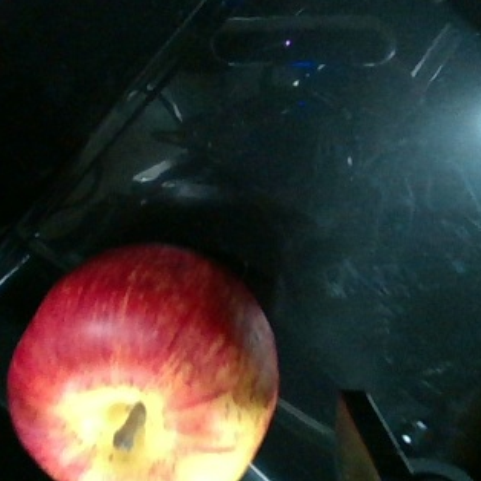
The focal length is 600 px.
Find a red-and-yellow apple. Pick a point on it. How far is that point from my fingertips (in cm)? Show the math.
Where the fingertips would meet: at (162, 430), depth ≈ 16.4 cm
Red-and-yellow apple: at (143, 380), depth ≈ 13.9 cm
Forward = object depth − fingertip depth = 13.9 − 16.4 = -2.5 cm
Right of the fingertips ≈ -0.3 cm
Down from the fingertips ≈ -2.1 cm
Straight-line distance = √(forward² + right² + down²) = √((-2.5)² + (-0.3)² + (-2.1)²) = 3.3 cm
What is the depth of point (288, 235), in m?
0.192
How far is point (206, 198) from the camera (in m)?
0.194
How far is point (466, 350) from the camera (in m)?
0.191
